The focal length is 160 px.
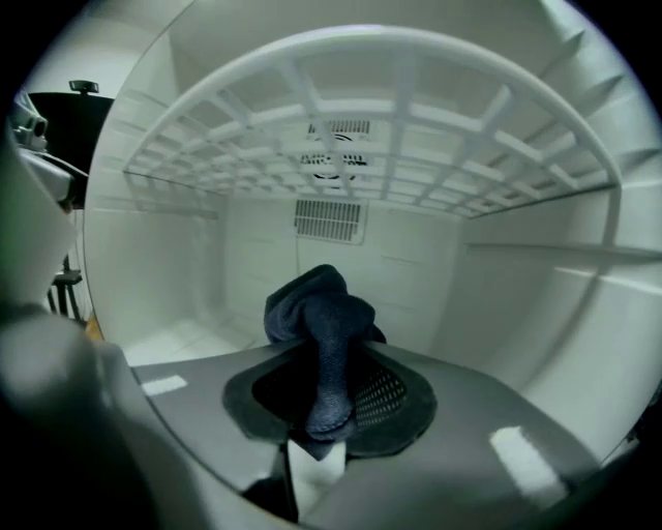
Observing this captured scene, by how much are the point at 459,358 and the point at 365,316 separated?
0.12 m

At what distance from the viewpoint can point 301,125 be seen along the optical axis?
191 mm

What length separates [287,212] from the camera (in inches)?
8.38

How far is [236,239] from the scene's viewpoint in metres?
0.23

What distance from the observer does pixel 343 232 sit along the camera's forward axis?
7.84 inches

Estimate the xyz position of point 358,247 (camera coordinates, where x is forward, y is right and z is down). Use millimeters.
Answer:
(197, 29, -17)

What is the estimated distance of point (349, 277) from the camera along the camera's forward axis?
0.20 metres

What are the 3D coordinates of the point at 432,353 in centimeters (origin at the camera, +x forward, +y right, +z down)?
(17.0, 12.9, 12.3)

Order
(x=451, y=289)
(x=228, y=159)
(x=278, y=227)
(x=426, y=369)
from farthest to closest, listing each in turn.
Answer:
(x=278, y=227) → (x=451, y=289) → (x=228, y=159) → (x=426, y=369)

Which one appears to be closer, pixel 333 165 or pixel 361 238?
pixel 333 165

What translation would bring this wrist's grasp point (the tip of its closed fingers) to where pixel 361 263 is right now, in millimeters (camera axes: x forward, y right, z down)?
(92, 40, -50)

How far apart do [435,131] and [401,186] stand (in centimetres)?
13.9

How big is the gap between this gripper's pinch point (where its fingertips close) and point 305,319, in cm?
2.1

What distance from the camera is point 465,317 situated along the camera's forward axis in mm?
125

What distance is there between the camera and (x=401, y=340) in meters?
0.19

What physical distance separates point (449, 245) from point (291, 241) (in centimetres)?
21.0

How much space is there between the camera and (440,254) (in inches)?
6.79

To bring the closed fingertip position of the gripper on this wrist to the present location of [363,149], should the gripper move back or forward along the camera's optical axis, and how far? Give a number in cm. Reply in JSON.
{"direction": "back", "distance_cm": 2.9}

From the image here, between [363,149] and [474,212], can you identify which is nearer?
[363,149]

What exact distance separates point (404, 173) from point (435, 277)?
13.8cm

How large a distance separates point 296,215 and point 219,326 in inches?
8.42

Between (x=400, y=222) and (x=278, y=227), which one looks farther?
(x=278, y=227)

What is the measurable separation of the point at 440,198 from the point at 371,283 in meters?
0.12

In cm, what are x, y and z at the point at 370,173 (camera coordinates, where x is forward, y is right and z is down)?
(10.5, 2.6, -6.5)

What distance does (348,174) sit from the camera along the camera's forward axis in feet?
0.37

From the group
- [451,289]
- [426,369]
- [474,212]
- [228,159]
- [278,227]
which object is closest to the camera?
[426,369]

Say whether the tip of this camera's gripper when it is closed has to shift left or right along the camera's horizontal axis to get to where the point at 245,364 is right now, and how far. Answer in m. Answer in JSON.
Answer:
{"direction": "left", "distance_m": 0.036}
